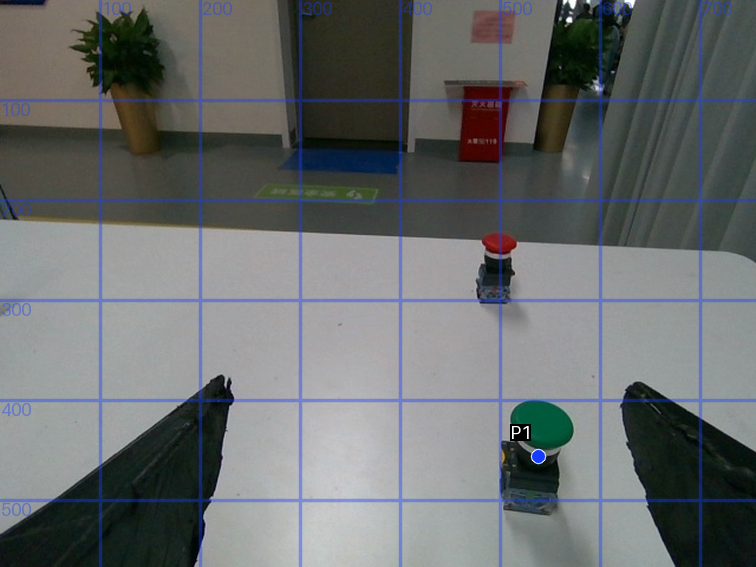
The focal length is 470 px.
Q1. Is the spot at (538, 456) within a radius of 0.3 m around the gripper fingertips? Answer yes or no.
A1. yes

